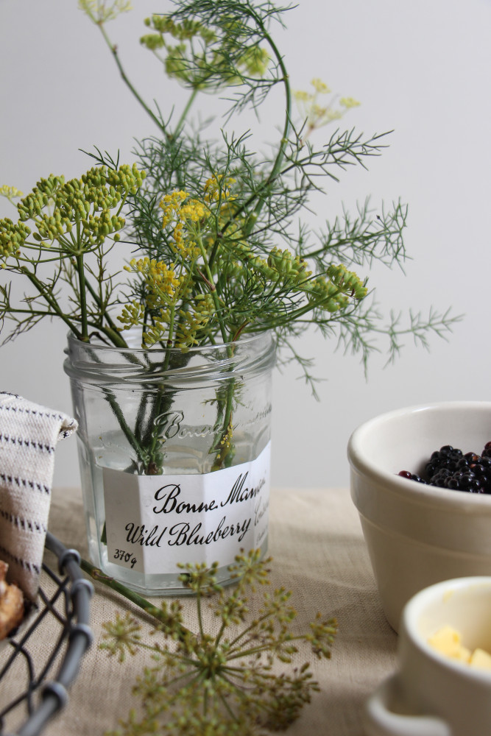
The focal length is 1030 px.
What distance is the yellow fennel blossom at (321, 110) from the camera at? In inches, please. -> 17.2 in
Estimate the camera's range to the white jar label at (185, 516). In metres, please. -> 0.417 m
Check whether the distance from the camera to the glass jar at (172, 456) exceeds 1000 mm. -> nope
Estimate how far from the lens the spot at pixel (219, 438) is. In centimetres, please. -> 42.1 cm
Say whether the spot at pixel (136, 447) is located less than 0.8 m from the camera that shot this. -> yep
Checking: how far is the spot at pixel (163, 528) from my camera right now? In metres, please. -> 0.418 m
